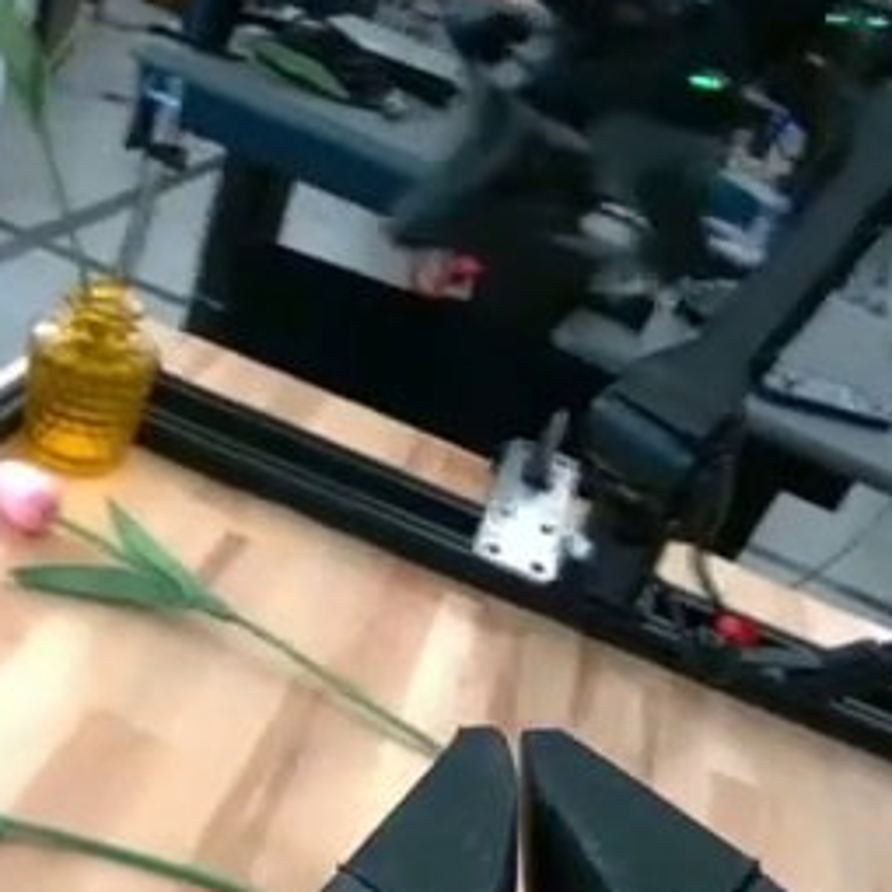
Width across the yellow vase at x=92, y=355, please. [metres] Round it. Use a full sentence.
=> To fit around the yellow vase at x=92, y=355, the fingers should spread 0.07 m.
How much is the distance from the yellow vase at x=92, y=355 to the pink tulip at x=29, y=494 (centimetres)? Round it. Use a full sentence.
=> Going straight from the yellow vase at x=92, y=355 to the pink tulip at x=29, y=494 covers 10 cm.
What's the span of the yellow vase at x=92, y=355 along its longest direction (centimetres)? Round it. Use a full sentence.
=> Judging from the image, the yellow vase at x=92, y=355 is about 11 cm long.
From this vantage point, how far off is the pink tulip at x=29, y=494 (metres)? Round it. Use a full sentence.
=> The pink tulip at x=29, y=494 appears at a camera distance of 0.58 m.
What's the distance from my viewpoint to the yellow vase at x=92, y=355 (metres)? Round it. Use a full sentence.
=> From the lens, the yellow vase at x=92, y=355 is about 0.64 m away.
